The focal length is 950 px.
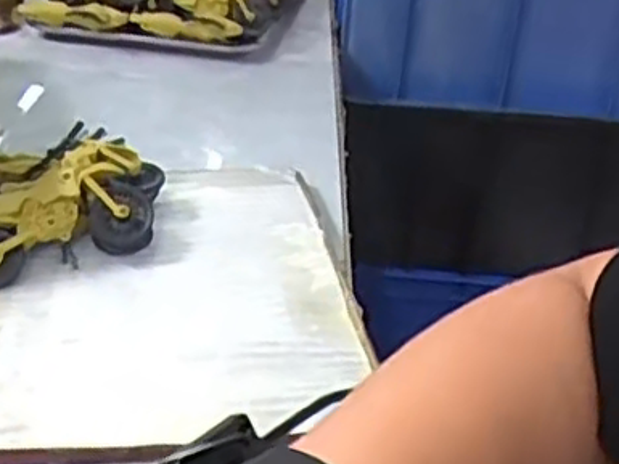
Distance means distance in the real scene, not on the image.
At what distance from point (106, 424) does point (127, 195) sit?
194 mm

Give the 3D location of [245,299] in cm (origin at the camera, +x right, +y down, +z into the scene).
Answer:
(-3.9, 4.1, 58.0)

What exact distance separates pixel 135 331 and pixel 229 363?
5.8 centimetres

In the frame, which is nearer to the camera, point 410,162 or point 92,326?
point 92,326

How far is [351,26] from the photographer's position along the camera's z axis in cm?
106.6

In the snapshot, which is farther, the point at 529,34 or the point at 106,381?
the point at 529,34

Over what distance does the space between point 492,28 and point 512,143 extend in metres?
0.161

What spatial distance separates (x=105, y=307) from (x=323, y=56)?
52.9 centimetres

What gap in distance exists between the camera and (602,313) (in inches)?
14.42

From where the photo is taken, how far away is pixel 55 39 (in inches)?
37.43

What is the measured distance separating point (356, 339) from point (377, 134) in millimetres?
656

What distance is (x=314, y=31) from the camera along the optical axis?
1.079 m

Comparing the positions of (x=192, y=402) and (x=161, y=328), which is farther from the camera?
(x=161, y=328)

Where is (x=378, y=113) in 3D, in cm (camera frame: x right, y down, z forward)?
(8.3, -14.2, 114.2)

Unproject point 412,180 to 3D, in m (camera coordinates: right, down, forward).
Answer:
(0.134, -0.067, 1.252)

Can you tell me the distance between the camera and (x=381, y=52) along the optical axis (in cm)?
108.4

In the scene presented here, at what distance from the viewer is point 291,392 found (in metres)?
0.500

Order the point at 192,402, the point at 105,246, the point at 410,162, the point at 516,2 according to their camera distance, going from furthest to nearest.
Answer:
the point at 410,162
the point at 516,2
the point at 105,246
the point at 192,402

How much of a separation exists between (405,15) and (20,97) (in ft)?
1.435

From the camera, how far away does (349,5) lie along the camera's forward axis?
1056mm

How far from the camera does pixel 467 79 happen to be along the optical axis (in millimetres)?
1130

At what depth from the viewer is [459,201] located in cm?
128.2

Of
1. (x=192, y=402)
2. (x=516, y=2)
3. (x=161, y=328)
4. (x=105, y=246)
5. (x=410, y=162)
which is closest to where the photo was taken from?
(x=192, y=402)
